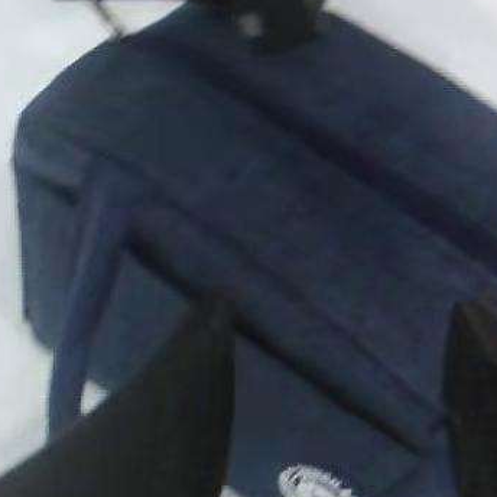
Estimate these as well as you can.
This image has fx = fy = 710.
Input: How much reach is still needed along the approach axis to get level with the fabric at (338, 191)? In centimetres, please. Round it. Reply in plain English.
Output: Measured along the approach axis, the fingertips are short of the fabric at (338, 191) by 9cm.
